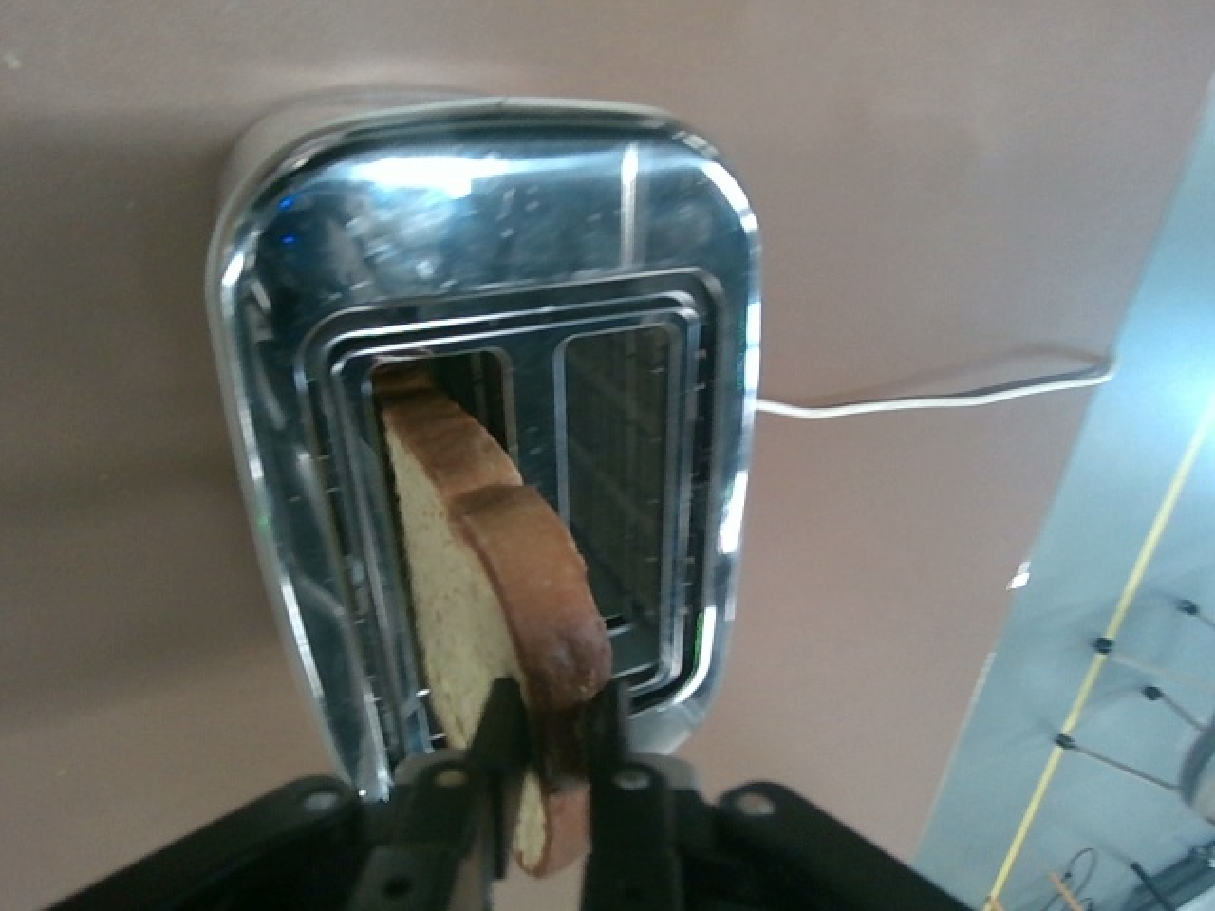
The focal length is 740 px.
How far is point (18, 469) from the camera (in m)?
0.320
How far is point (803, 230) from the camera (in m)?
0.445
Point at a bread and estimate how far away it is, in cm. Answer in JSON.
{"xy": [504, 606], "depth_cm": 14.9}
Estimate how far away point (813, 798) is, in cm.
73.5
